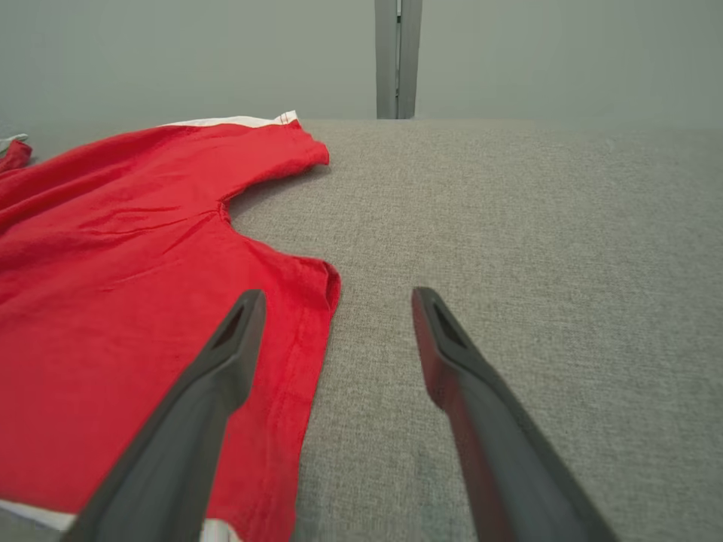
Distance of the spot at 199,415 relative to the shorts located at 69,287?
It's about 18 cm.
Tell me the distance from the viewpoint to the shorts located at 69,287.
Somewhere near 19 cm.
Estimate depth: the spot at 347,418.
It's 16 cm away.
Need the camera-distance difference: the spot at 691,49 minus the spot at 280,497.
The gap is 41 cm.
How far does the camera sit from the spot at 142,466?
About 6 cm.
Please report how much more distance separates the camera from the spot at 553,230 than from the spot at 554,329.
I'd say 5 cm.
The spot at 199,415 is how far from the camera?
7 cm, roughly.
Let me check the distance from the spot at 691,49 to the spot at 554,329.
About 63 cm.
